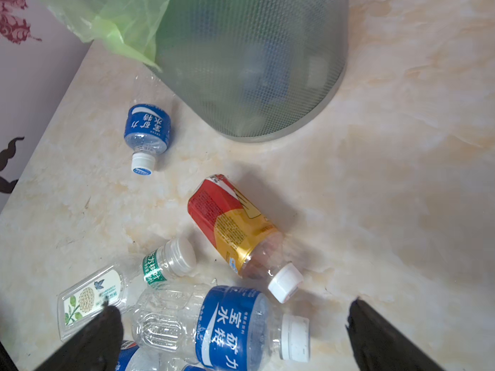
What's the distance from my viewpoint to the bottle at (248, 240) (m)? Around 0.214 m.
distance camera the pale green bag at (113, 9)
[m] The camera is 0.142 m from the pale green bag at (113, 9).
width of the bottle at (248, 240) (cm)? I'd put it at 5.4 cm.
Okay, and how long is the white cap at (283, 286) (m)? I'd guess 0.029 m.
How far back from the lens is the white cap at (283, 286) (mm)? I'd estimate 202 mm.
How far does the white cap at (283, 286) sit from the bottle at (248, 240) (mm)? Somewhere around 46 mm.
